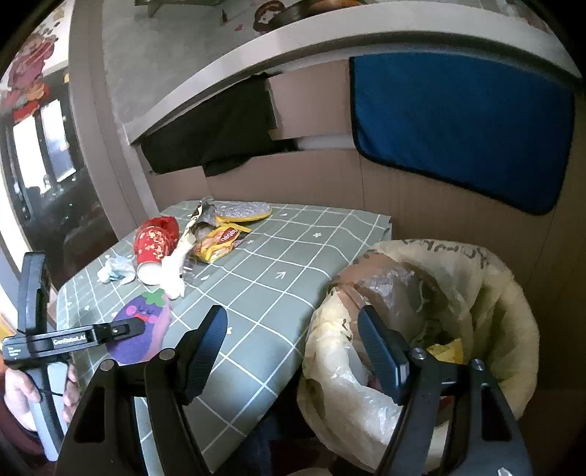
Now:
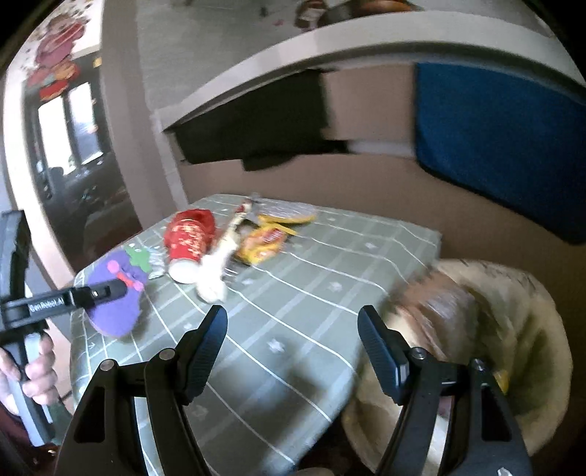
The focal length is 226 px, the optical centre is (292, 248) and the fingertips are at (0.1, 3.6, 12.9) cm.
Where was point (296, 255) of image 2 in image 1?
[249, 250]
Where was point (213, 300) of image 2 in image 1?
[176, 297]
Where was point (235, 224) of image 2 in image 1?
[189, 226]
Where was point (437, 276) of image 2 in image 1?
[374, 256]
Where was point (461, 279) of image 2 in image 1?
[401, 257]
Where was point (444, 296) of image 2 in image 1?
[381, 274]
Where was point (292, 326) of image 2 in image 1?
[242, 313]
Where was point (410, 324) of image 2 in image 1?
[345, 303]
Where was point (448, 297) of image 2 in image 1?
[385, 275]
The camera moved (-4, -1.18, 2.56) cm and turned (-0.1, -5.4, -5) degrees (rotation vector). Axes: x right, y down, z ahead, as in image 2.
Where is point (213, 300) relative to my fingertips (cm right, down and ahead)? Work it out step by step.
Same point in image 1: (176, 297)
Lens distortion: too large to triangulate
Depth ≈ 25.9 cm
Right of the camera ≈ -9.6 cm
Down from the camera ≈ 6.3 cm
Offset = (right, down, depth) − fingertips = (-9.6, 6.3, 25.9) − (0.1, 3.6, 12.9) = (-9.7, 2.7, 13.0) cm
Between the fingers? no
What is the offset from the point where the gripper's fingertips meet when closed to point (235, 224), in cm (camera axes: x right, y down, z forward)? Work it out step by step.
Same point in image 1: (189, 226)
Lens distortion: too large to triangulate
Depth ≈ 28.5 cm
Right of the camera ≈ -7.4 cm
Down from the camera ≈ -3.2 cm
Offset = (right, down, depth) − fingertips = (-7.4, -3.2, 28.5) − (0.1, 3.6, 12.9) = (-7.5, -6.8, 15.6) cm
Between the fingers? no
